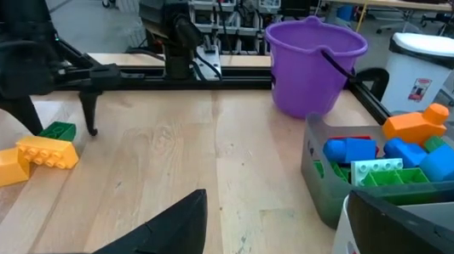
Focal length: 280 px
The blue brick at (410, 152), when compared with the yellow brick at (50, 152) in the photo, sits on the right.
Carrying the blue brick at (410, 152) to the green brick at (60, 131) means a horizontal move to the left in the frame.
